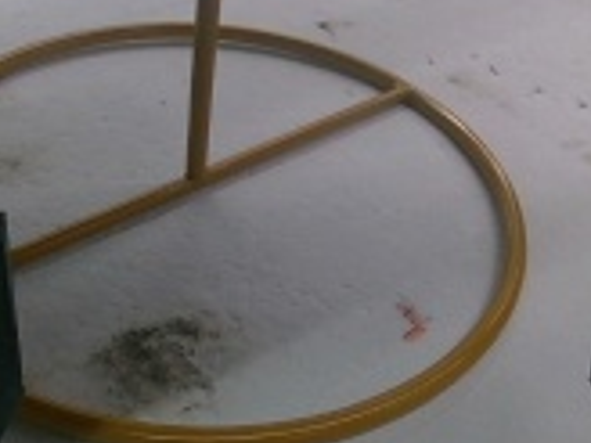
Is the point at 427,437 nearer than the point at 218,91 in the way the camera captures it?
Yes

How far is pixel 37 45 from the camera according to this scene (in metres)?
0.248

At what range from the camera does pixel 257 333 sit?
169mm

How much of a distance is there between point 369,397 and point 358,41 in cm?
16.0

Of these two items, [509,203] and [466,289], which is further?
[509,203]

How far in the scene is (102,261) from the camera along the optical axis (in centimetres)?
18.1

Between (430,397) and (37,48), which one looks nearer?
(430,397)

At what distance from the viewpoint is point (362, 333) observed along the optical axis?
17.3 centimetres

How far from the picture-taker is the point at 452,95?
0.261 metres

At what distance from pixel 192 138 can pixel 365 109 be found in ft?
0.220

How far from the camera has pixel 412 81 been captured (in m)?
0.266

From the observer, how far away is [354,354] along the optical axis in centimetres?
16.8

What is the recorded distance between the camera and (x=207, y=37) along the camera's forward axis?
178 mm

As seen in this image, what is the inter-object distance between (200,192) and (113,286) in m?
0.041

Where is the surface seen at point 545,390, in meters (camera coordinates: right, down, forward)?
(0.052, 0.036, 0.167)

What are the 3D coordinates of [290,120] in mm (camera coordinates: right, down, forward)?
(-2, -30, 239)

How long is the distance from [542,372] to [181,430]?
3.10 inches

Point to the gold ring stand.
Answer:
(200, 178)
